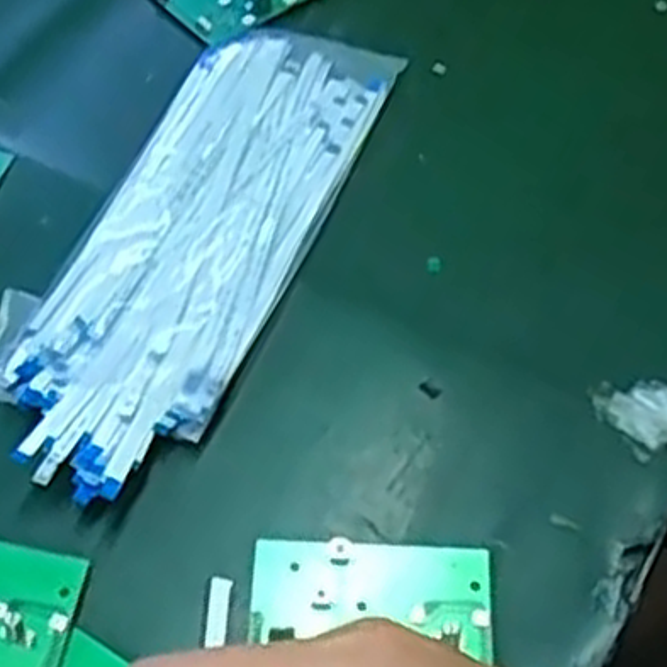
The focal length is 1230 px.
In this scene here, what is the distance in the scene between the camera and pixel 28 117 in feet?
1.86

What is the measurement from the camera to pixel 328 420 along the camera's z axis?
47.0cm

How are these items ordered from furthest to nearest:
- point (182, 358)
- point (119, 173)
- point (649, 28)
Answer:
point (649, 28) > point (119, 173) > point (182, 358)

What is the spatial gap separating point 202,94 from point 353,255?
11.7cm

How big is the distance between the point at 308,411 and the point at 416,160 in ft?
0.48

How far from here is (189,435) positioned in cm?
45.4

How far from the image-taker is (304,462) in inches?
17.97

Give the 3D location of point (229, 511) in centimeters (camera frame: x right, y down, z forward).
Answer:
(-3.7, 6.4, 44.3)

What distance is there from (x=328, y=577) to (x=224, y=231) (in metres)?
0.16

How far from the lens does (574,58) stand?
0.60 m

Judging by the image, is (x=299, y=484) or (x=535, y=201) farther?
(x=535, y=201)

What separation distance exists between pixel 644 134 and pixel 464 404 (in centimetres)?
17.7

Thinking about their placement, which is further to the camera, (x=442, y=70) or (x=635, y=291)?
(x=442, y=70)

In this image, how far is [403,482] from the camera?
0.45m

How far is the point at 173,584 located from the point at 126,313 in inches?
4.44

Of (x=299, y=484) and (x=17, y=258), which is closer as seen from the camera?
(x=299, y=484)

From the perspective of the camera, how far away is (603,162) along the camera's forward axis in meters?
0.56

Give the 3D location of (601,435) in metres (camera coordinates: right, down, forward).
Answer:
(0.098, 0.037, 0.467)

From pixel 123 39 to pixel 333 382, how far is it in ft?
0.77

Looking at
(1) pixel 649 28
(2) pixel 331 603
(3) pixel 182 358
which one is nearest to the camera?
(2) pixel 331 603

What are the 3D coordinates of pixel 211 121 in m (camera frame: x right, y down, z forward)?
(-0.056, -0.098, 0.561)

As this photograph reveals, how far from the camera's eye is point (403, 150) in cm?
56.3

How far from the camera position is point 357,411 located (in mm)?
473
